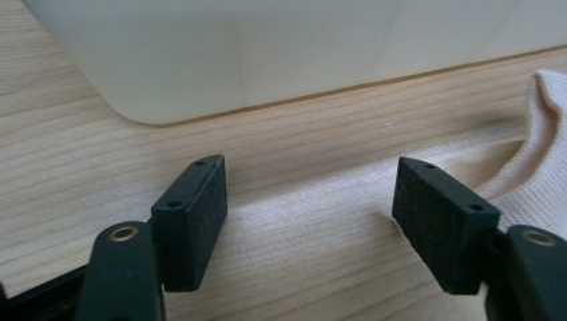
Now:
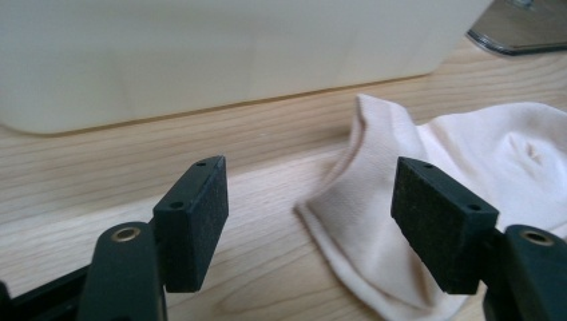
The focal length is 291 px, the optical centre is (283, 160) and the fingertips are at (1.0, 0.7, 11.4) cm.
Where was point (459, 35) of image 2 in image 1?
out of view
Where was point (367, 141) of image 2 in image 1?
[563, 136]
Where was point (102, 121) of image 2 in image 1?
[213, 109]
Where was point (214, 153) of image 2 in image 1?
[334, 146]
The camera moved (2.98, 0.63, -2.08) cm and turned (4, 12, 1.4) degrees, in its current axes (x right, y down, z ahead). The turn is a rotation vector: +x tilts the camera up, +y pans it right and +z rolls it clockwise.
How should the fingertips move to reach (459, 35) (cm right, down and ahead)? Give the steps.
Same point in image 1: out of view, so can't triangulate
Depth by eye ≈ 19.5 cm
Right of the camera ≈ 11.9 cm
Down from the camera ≈ -8.5 cm
From the fingertips = (right, down, depth) - fingertips = (11.9, -8.5, 19.5) - (1.0, 0.7, 11.4) = (10.9, -9.2, 8.1) cm
Would closing now pinch that exact spot? no
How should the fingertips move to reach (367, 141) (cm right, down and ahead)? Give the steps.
Same point in image 1: (563, 136)
Lens distortion: small
Without the rotation = (563, 136) rotated by (-4, -12, -1.4) degrees = (463, 153)
Parallax in x = 463 - 367 = 96 px
Pixels from centre = 463 - 283 = 180 px
Depth = (focal length × move right - pixels from centre × move ahead) / parallax = (291 × 2.98 - 180 × (-2.08)) / 96 = (867.18 - (-374.4)) / 96 = 1241.58 / 96 = 12.9 cm
Right of the camera = (x - centre x) × depth / focal length = (367 - 283) × 12.9 / 291 = 3.7 cm
Down from the camera = (y - centre y) × depth / focal length = (141 - 160) × 12.9 / 291 = -0.8 cm
From the fingertips = (right, down, depth) - fingertips = (3.7, -0.8, 12.9) - (1.0, 0.7, 11.4) = (2.7, -1.5, 1.5) cm
Would closing now pinch that exact spot? no
